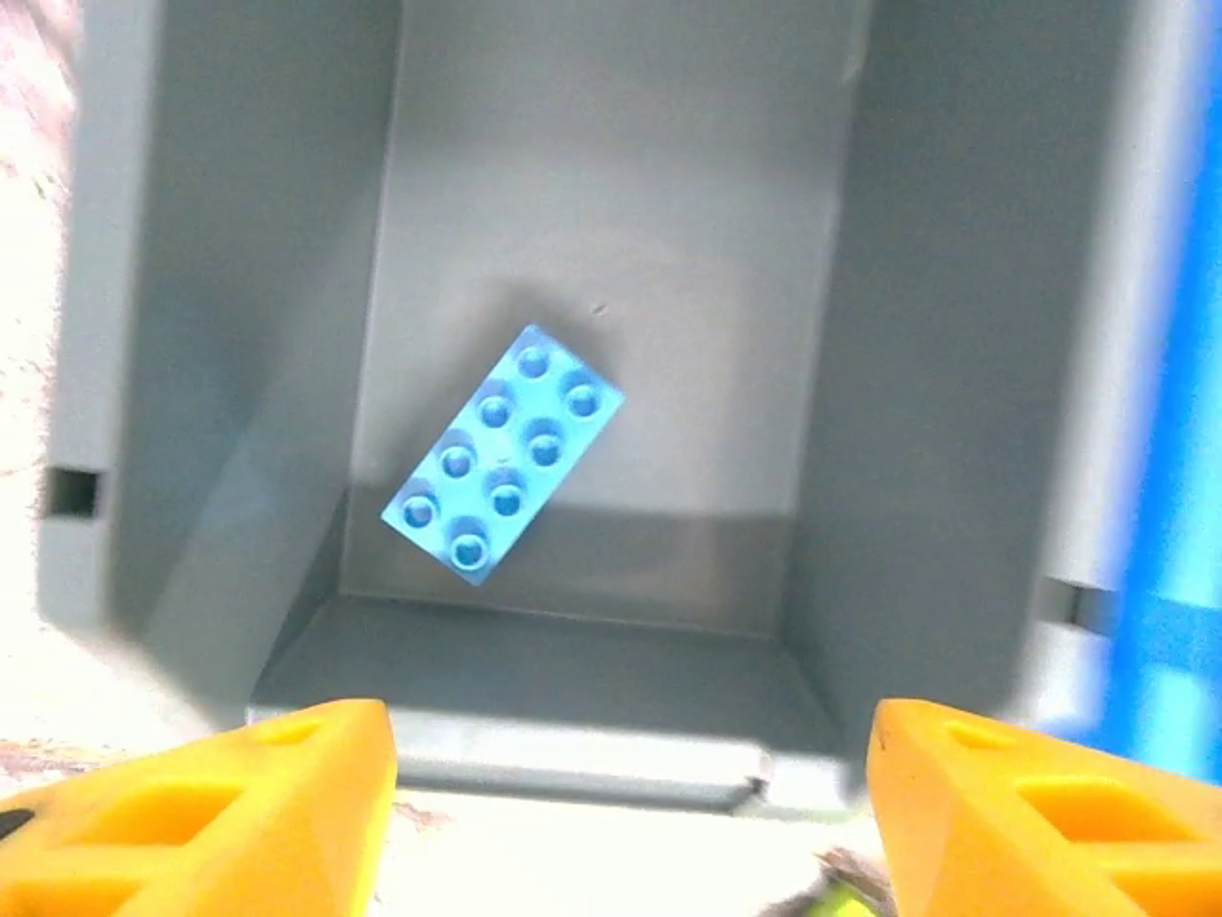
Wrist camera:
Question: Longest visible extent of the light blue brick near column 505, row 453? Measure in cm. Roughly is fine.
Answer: 6cm

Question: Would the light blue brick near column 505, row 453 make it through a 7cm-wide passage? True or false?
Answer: true

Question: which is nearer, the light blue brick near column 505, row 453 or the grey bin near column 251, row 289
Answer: the grey bin

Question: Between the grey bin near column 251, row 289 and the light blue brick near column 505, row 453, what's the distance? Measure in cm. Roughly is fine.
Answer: 8cm

